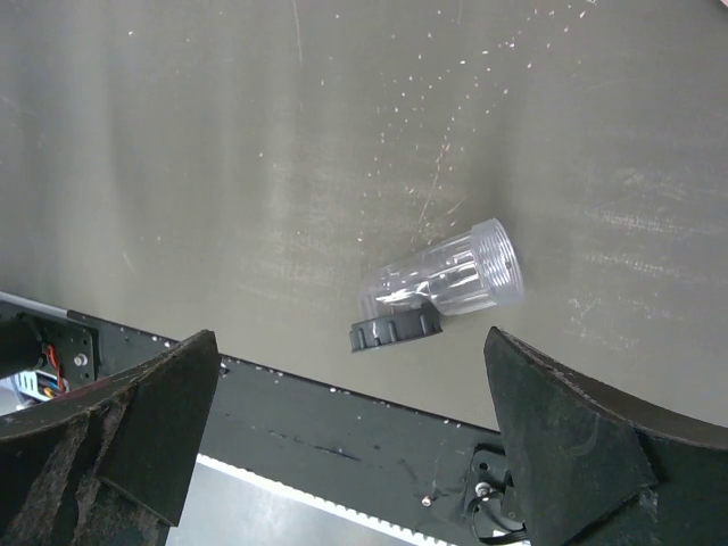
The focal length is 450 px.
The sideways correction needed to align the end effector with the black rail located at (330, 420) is 26 mm left.
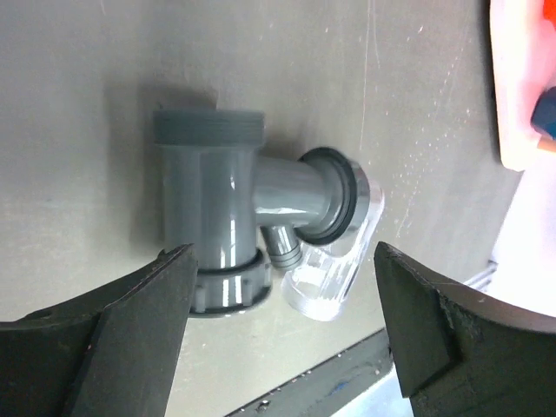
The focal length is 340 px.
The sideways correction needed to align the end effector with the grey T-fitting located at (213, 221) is 35 mm left.
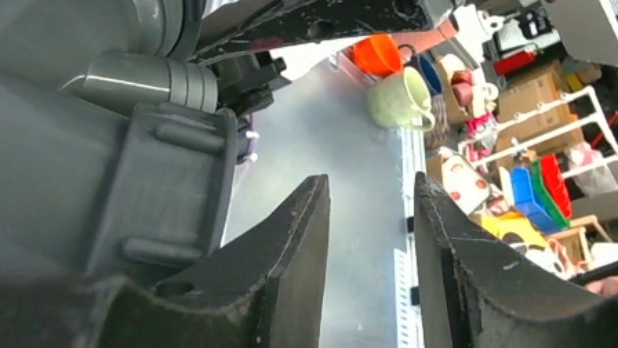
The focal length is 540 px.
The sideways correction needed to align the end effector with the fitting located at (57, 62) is 77 mm left.
